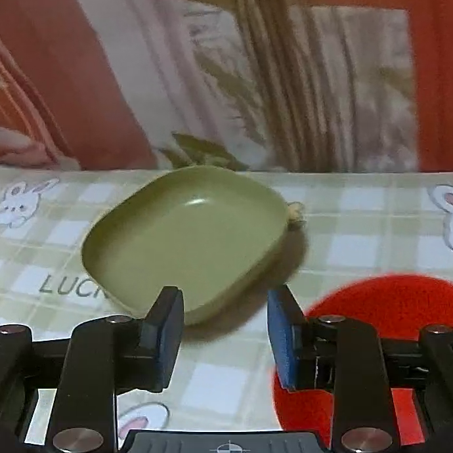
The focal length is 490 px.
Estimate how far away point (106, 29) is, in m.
0.44
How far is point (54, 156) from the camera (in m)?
0.60
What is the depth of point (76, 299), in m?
0.38
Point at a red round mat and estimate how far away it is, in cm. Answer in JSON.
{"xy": [410, 310], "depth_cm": 24.5}
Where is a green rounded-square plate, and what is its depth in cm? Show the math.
Location: (190, 241)
Endpoints: (112, 301), (269, 188)
Apparent span = √((269 − 112)² + (301 − 188)²) = 193 px
Physical span ≈ 14.8 cm
Distance from the camera = focal length × physical span / apparent span = 490 × 14.8 / 193 = 37.6 cm
